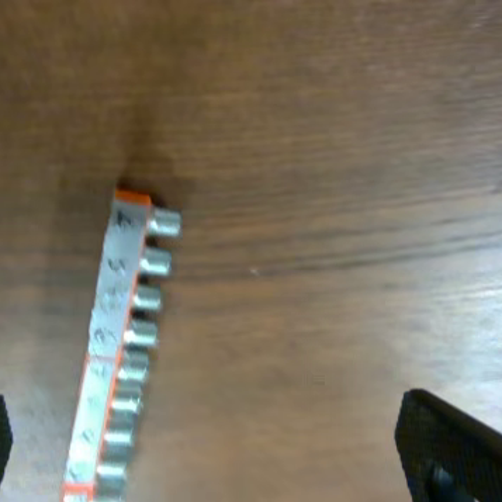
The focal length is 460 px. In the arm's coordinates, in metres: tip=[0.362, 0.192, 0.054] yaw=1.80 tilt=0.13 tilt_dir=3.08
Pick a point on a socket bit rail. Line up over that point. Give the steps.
Socket bit rail: pixel (123, 331)
Spot straight below the gripper: (198, 291)
Offset right in the picture ≈ -0.024 m
Offset up in the picture ≈ -0.007 m
Picture right, in the arm's axes = (cos(yaw), sin(yaw)) = (cos(1.80), sin(1.80)) = (-0.227, 0.974)
Picture up, in the arm's axes = (-sin(yaw), cos(yaw)) = (-0.974, -0.227)
Move = offset right · picture right + offset up · picture up = -0.024 · (-0.227, 0.974) + (-0.007) · (-0.974, -0.227) = (0.012, -0.022) m
New position = tip + move = (0.362, 0.192) + (0.012, -0.022) = (0.374, 0.170) m
Length of the move = √(0.012² + (-0.022)²) = 0.025 m
Lined up to begin with (within 0.02 m)? 0.025 ≥ 0.02, so no
